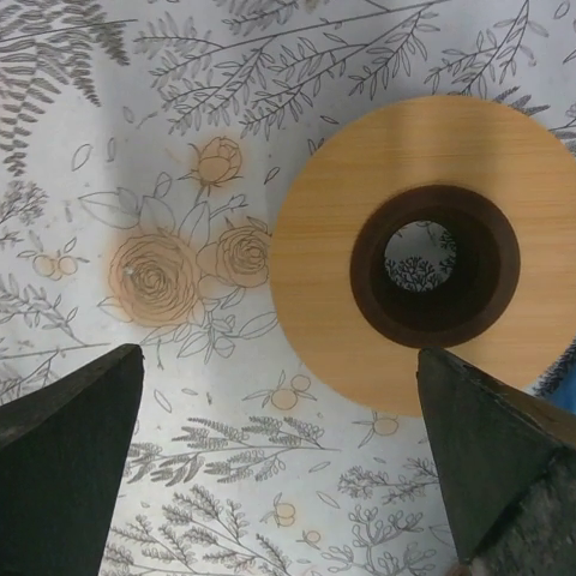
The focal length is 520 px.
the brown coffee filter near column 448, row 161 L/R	right
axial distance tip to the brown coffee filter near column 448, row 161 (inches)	2.6
